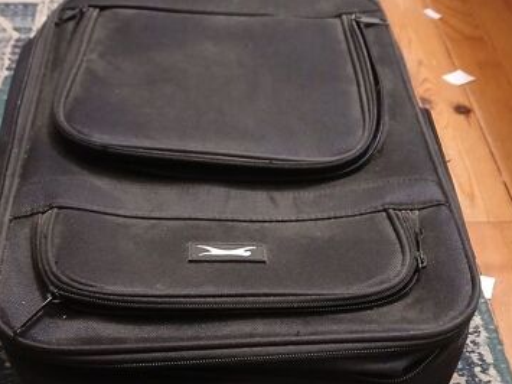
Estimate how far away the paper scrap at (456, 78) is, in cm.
107.9
